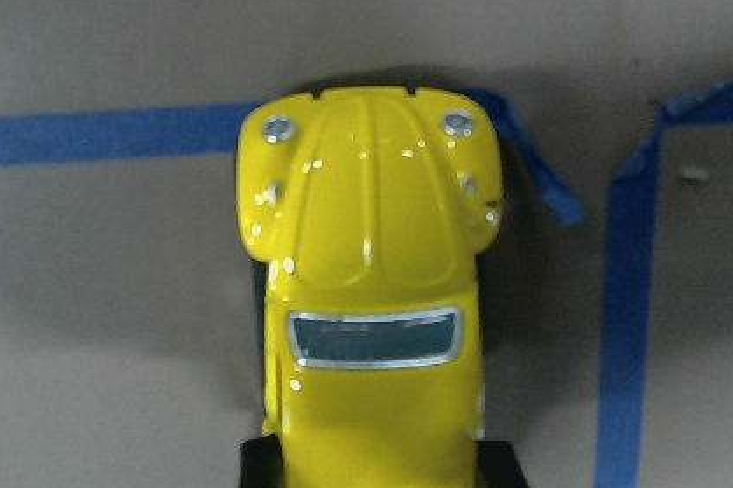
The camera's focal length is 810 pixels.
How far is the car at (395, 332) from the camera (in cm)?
14.4
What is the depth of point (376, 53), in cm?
15.7
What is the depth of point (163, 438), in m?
0.18
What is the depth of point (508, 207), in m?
0.17
